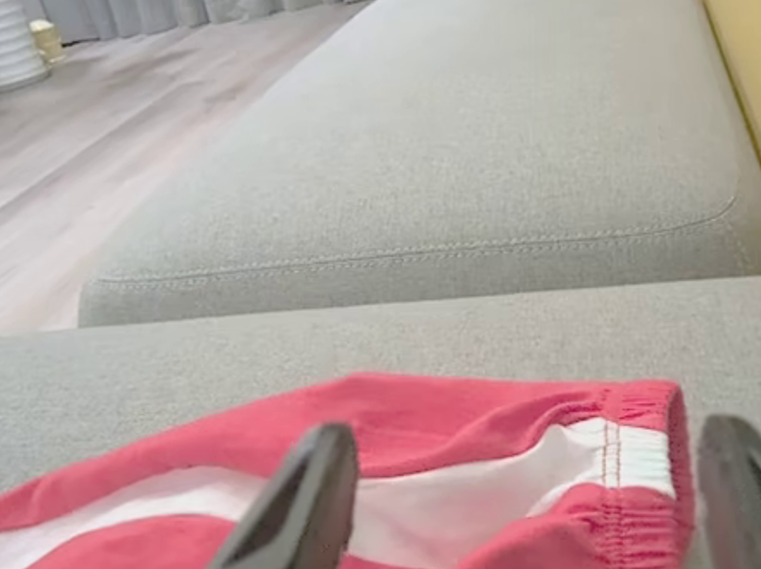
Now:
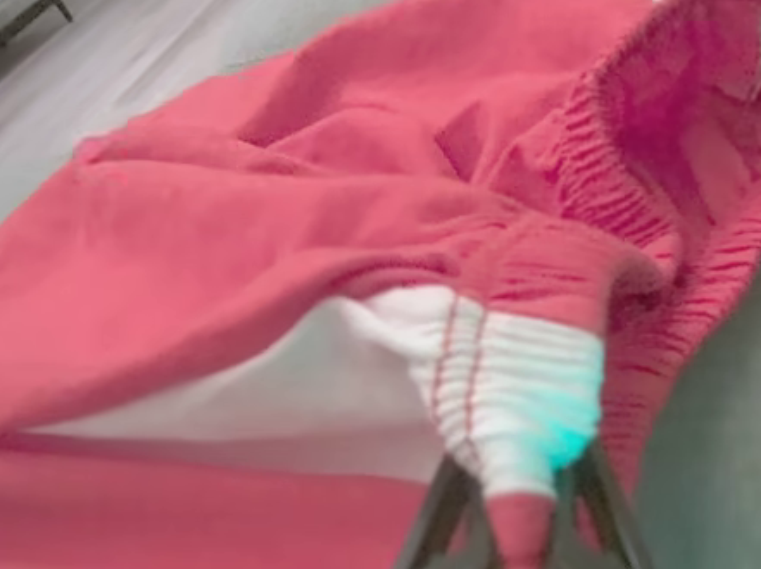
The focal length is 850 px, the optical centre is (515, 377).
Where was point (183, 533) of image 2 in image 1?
out of view
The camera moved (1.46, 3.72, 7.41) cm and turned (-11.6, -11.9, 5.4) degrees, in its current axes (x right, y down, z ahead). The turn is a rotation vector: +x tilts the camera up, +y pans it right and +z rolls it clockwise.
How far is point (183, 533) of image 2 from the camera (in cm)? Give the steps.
Match in image 1: out of view, so can't triangulate
Depth by eye ≈ 14.2 cm
